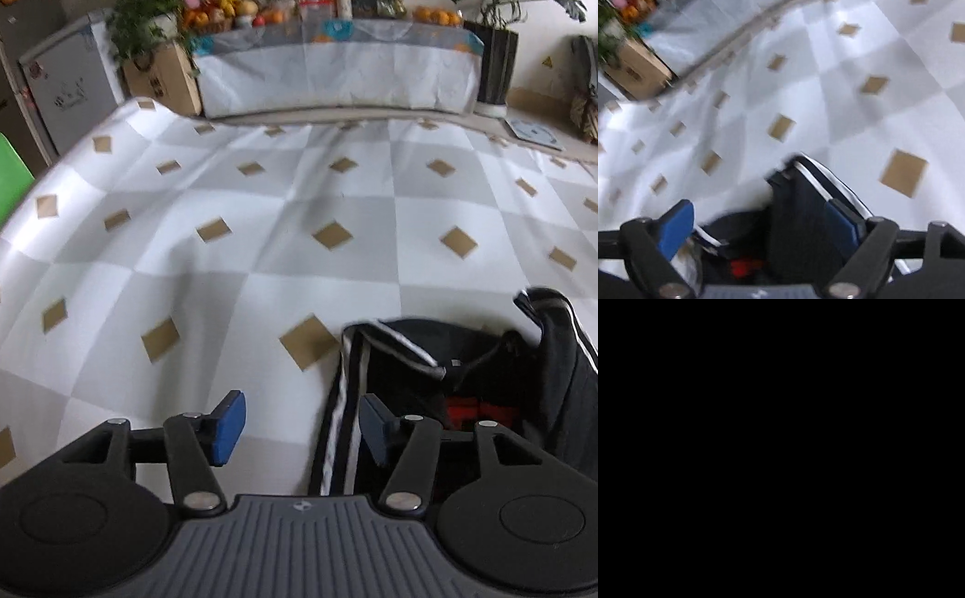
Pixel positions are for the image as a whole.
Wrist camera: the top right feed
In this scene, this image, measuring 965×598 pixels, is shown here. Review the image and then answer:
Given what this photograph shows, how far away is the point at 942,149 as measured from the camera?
272mm

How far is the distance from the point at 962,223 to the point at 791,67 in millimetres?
447

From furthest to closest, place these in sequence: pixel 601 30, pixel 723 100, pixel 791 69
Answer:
pixel 601 30, pixel 723 100, pixel 791 69

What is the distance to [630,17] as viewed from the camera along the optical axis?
4.711 feet

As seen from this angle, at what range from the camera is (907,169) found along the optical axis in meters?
0.29

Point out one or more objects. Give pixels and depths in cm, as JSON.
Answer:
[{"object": "black garment", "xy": [802, 220], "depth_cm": 28.2}]

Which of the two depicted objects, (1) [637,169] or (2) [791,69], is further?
(1) [637,169]

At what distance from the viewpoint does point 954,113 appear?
0.936 ft

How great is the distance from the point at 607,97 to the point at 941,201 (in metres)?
1.89

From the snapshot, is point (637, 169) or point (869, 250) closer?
point (869, 250)

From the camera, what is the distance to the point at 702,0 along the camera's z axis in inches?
53.84

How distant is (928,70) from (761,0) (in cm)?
127.9

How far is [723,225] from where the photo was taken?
1.208ft

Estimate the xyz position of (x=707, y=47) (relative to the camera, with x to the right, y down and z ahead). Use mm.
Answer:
(-428, -593, 1570)

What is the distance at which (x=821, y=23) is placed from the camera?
61.3 centimetres

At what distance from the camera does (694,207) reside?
18.82 inches

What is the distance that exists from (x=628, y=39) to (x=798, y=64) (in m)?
1.31

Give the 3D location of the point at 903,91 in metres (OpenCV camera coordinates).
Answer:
(0.174, -0.080, 0.376)
